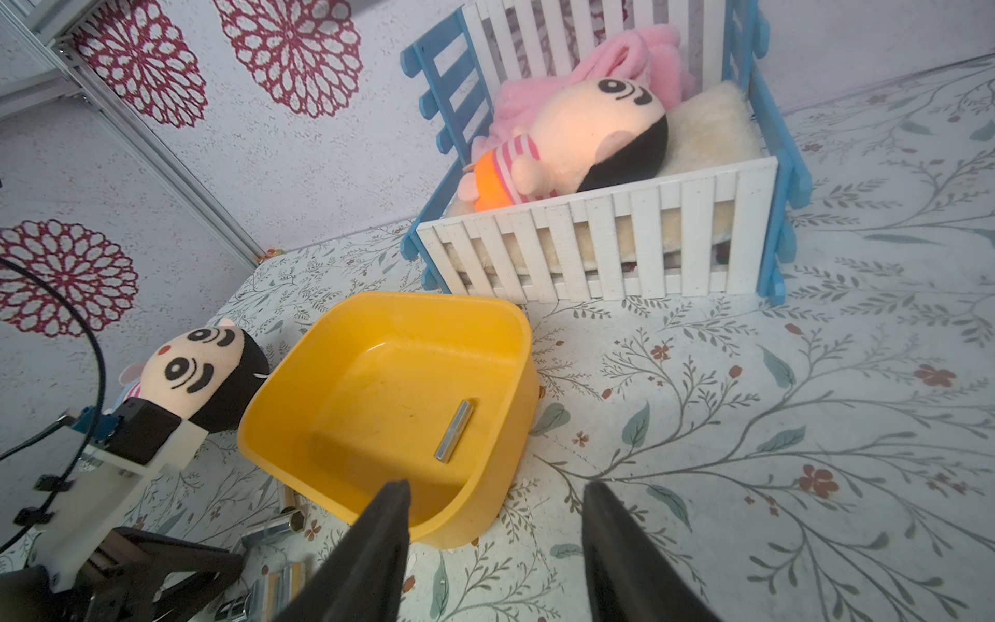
the plush doll at pixel <592, 143> horizontal side vs hand: right
the toy crib above/below tool axis (wrist cam): 0.055 m up
the toy crib lateral displacement: 0.165 m to the right
end effector to the plush doll at pixel <592, 143> axial: 0.230 m
the toy crib depth value: 0.212 m
the plush doll at pixel <592, 143> up/down offset (gripper frame): 0.071 m up
